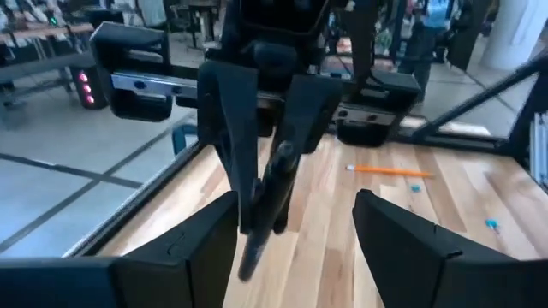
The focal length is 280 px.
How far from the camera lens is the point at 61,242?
4.986 feet

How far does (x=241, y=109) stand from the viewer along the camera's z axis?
0.472ft

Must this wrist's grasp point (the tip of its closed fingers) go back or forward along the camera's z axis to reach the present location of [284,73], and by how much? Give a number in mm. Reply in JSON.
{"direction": "forward", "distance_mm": 46}

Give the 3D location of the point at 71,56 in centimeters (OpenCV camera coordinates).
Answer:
(-230.4, -112.2, 309.5)

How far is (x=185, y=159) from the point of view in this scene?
61.4 cm

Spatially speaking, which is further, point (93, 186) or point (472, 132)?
point (93, 186)

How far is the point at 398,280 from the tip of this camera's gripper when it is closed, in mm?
44

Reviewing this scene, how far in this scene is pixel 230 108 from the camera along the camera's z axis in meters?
0.144

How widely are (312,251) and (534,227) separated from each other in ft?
1.258

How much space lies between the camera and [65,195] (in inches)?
73.62

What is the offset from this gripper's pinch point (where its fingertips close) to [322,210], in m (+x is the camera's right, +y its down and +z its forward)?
(0.073, 0.076, 0.382)

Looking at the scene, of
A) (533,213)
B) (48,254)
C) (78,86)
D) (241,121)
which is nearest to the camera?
(241,121)

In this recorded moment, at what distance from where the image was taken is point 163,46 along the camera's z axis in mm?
145

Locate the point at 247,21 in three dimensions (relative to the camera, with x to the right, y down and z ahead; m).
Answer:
(-0.015, -0.071, 0.146)

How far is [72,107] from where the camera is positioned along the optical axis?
321.1 centimetres

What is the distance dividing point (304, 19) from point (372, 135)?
83 mm

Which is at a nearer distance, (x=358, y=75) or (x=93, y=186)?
(x=358, y=75)

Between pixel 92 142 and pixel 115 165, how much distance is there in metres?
0.561

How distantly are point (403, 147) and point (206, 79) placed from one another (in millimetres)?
657

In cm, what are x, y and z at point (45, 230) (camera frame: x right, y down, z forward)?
(-133.7, 43.3, 159.5)

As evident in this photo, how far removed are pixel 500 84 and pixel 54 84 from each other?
4.104 metres

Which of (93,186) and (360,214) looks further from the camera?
(93,186)

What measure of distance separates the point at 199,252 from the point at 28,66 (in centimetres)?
371.2

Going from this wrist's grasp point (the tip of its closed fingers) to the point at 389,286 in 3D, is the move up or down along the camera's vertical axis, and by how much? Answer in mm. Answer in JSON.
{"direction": "down", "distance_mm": 20}

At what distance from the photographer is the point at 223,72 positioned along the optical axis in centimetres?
15.0

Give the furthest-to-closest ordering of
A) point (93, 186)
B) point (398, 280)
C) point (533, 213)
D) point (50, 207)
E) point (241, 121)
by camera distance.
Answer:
point (93, 186), point (50, 207), point (533, 213), point (241, 121), point (398, 280)

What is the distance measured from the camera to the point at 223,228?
0.081m
